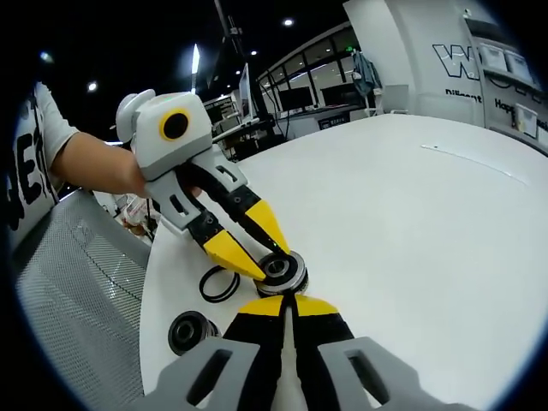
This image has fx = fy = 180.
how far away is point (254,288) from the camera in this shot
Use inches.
Approx. 5.6 in.
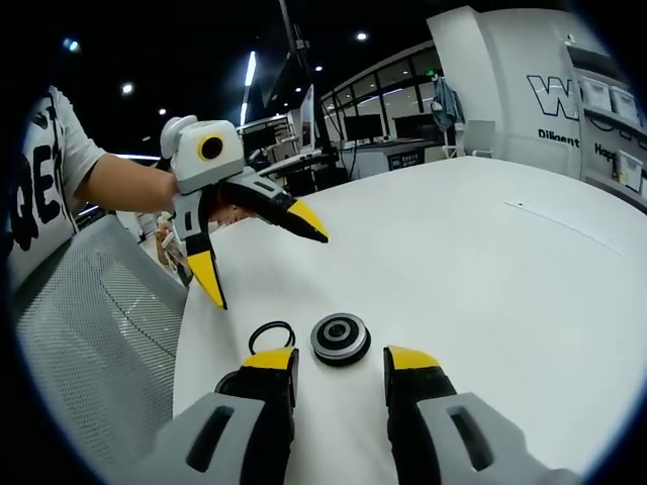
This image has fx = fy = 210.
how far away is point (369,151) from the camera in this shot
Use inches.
Approx. 77.3 in.
